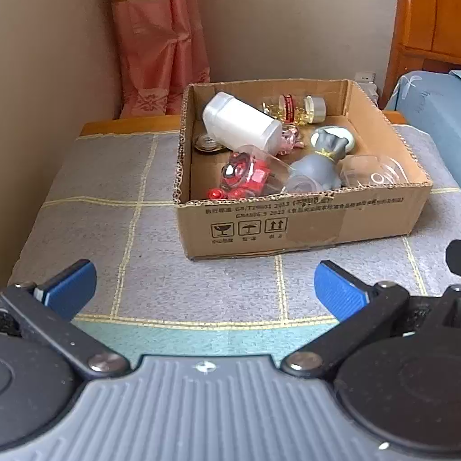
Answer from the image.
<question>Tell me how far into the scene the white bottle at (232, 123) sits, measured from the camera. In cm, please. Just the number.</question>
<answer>36.8</answer>
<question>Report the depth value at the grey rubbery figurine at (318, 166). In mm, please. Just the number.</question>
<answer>338</answer>
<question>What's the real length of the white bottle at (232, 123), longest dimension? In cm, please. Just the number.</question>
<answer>9.5</answer>
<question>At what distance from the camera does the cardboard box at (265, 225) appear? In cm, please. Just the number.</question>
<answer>29.7</answer>
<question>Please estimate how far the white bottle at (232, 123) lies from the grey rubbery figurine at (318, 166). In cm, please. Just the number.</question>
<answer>10.4</answer>
